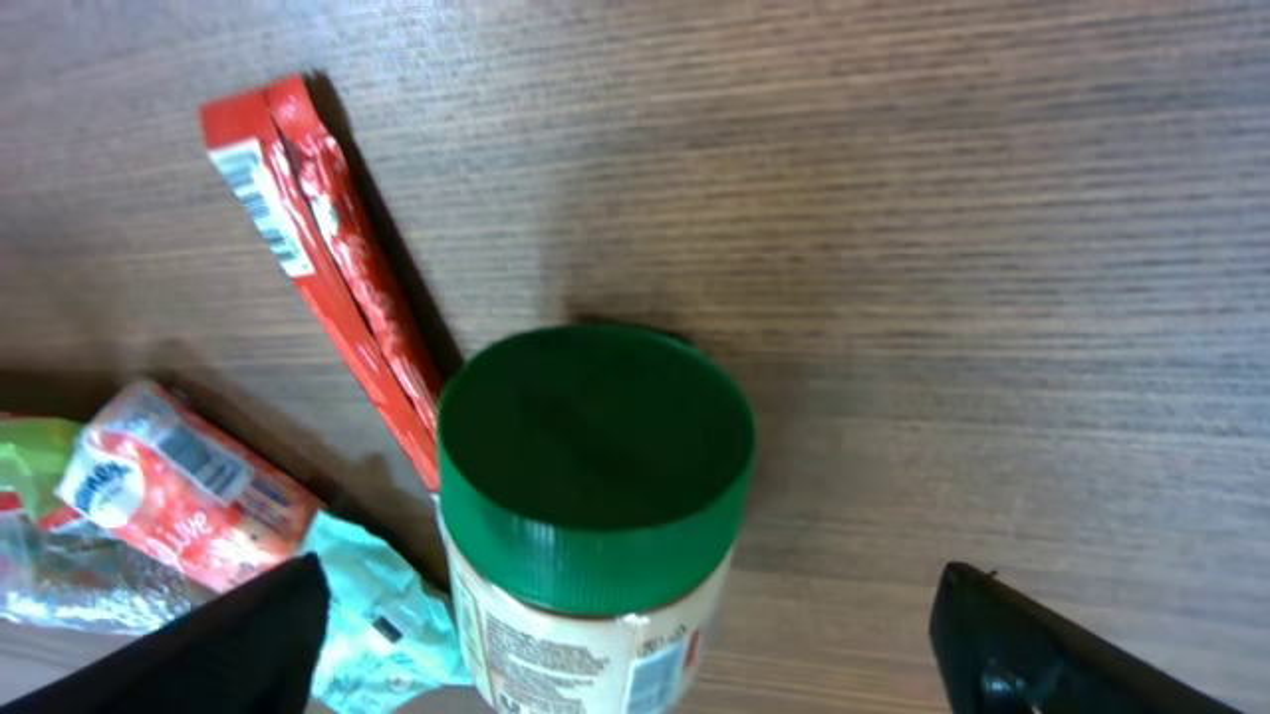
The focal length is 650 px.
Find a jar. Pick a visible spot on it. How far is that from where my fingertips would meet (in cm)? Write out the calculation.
Where the fingertips would meet: at (627, 591), depth ~ 9.5 cm
Jar: at (598, 423), depth ~ 13.0 cm
Ahead = object depth - fingertip depth = 13.0 - 9.5 = 3.5 cm
Right of the fingertips ~ -0.6 cm
Down from the fingertips ~ -2.1 cm
Straight-line distance = sqrt(ahead**2 + right**2 + down**2) = sqrt(3.5**2 + (-0.6)**2 + (-2.1)**2) = 4.1 cm
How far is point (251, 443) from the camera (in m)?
0.226
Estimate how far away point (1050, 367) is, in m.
0.143
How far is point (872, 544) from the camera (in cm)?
18.5
